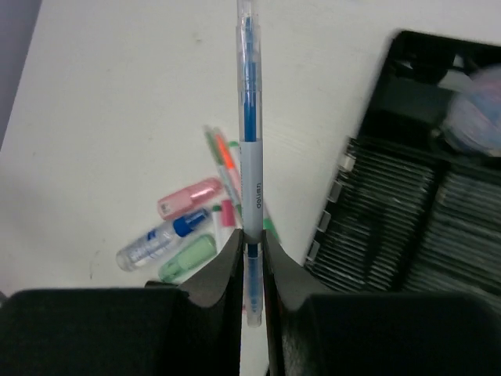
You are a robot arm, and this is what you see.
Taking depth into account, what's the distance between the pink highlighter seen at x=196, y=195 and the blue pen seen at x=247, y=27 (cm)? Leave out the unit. 25.6
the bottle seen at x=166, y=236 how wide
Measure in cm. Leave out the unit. 3.1
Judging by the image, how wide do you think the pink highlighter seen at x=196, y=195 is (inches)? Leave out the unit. 1.0
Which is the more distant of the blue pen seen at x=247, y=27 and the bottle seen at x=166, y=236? bottle
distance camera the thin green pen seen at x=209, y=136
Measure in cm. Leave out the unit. 35.7
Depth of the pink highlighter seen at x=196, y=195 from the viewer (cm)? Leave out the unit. 35.2
